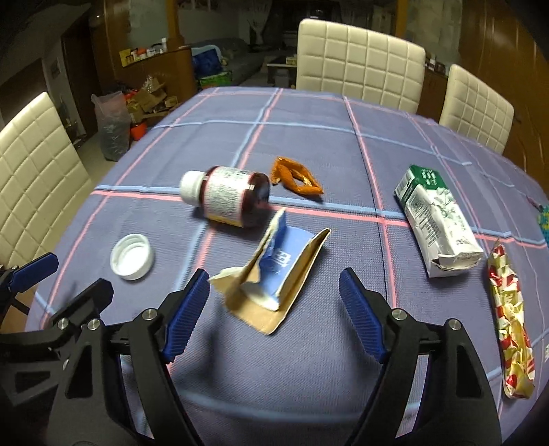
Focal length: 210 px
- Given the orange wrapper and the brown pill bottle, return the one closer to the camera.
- That would be the brown pill bottle.
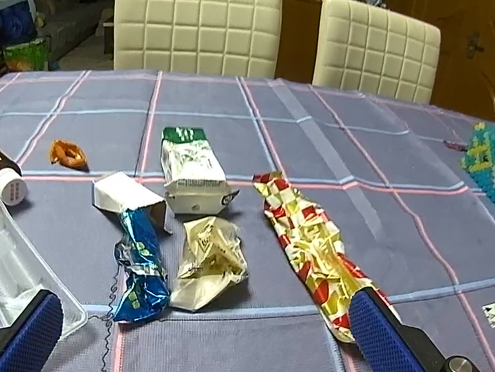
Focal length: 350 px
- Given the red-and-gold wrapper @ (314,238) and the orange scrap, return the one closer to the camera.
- That would be the red-and-gold wrapper.
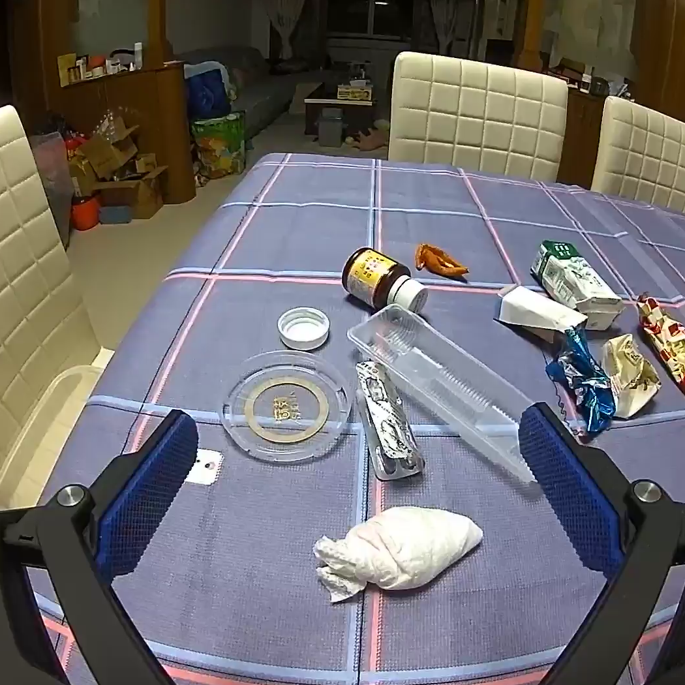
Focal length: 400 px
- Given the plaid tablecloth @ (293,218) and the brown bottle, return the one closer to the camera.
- That would be the brown bottle.
